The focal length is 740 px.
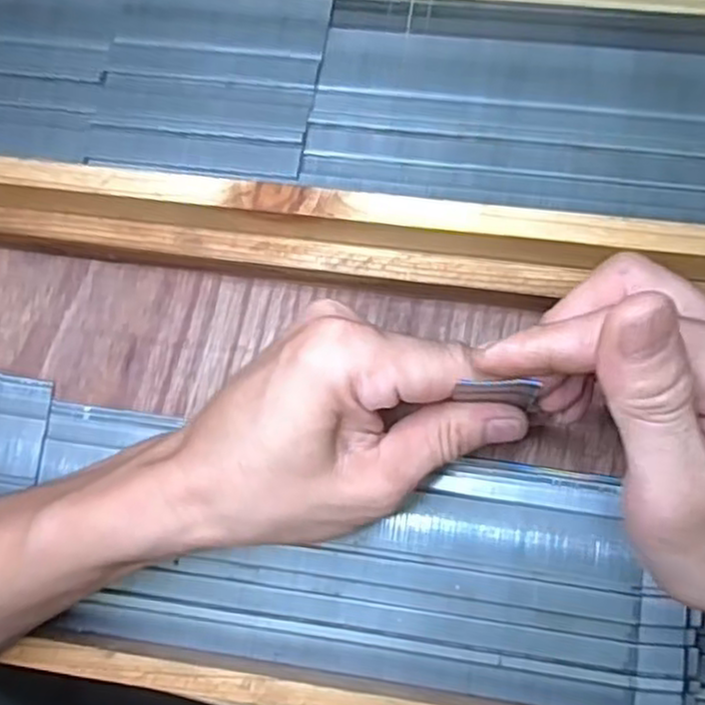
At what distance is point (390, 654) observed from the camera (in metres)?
0.313

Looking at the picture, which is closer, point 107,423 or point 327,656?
point 327,656

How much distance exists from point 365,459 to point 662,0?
9.32 inches

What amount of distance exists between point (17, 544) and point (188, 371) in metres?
0.119

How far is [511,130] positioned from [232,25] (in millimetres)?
134

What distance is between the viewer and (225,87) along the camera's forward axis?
13.40 inches

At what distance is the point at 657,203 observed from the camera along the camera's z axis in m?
0.317

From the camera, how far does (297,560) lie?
0.328 metres

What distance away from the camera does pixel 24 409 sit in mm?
353

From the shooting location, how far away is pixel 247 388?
0.252 m

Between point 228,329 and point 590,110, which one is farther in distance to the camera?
point 228,329

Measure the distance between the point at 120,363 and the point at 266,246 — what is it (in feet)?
0.307

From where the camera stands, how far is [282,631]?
32.1 cm

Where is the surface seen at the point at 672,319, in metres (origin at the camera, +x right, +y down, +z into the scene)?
(0.081, -0.008, 0.188)

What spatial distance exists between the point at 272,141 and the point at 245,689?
0.767 ft

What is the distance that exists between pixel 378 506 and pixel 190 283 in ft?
0.534

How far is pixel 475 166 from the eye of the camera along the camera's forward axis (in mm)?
324

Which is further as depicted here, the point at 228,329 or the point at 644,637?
the point at 228,329

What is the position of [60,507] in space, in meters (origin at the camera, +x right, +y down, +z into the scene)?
(-0.104, 0.056, 0.261)

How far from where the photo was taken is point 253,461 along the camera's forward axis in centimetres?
24.5

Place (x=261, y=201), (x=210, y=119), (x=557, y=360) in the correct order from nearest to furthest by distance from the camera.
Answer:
(x=557, y=360) < (x=261, y=201) < (x=210, y=119)

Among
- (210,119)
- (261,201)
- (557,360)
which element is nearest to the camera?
(557,360)

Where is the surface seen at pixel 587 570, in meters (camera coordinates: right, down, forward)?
(0.103, 0.096, 0.314)
